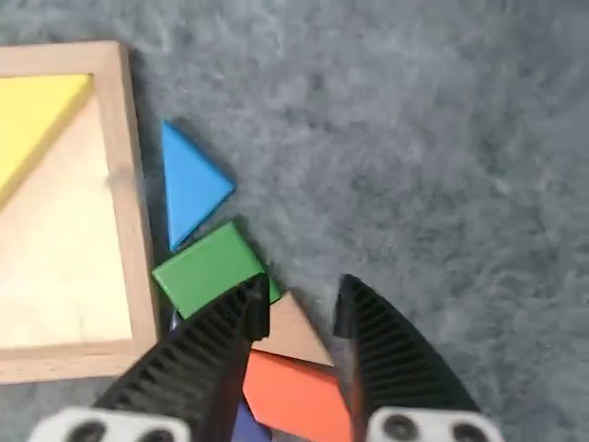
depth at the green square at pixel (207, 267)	15.3 cm
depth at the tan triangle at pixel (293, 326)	15.8 cm
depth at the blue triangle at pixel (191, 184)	14.9 cm
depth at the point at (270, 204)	15.8 cm
